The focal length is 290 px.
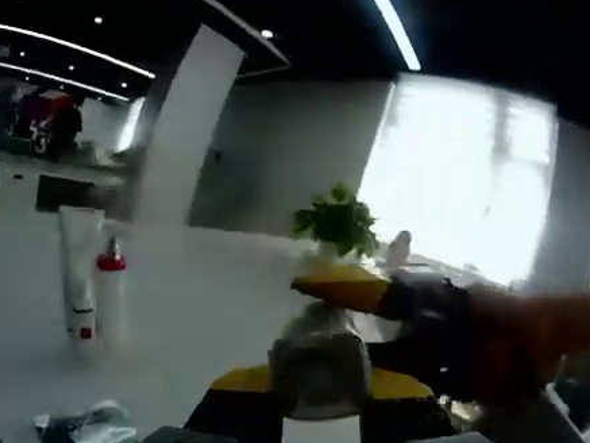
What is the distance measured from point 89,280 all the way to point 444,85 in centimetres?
290.0

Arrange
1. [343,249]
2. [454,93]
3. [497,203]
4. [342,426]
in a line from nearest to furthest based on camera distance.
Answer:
[342,426] → [343,249] → [497,203] → [454,93]

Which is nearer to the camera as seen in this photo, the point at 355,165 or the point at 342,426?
the point at 342,426

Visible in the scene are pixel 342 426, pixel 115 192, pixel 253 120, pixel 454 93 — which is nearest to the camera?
pixel 342 426

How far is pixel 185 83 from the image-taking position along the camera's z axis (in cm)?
238.0

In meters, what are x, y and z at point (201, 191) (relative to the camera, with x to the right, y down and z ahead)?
(-1.191, -0.391, 3.501)

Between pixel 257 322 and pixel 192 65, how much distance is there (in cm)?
267.3

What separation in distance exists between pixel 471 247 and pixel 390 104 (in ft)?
5.032

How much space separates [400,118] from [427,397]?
275.2cm

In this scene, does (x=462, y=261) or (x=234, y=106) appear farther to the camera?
(x=234, y=106)

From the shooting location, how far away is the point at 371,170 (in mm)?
2531

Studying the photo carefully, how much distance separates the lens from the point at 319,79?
290.7 cm

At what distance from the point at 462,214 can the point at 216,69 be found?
2.715 metres

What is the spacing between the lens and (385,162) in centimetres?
247.7

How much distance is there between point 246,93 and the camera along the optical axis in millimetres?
3385

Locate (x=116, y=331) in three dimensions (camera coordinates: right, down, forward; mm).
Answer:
(-243, 141, 308)

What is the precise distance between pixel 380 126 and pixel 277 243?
5.548 feet

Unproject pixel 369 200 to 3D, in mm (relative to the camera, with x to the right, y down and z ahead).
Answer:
(667, -191, 2514)

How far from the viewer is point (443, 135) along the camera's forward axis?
2222 millimetres

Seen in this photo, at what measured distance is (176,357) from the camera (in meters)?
0.348

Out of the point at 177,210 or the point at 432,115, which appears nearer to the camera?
the point at 432,115

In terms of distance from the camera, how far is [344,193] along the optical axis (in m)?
1.251

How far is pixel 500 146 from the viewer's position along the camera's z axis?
6.368ft
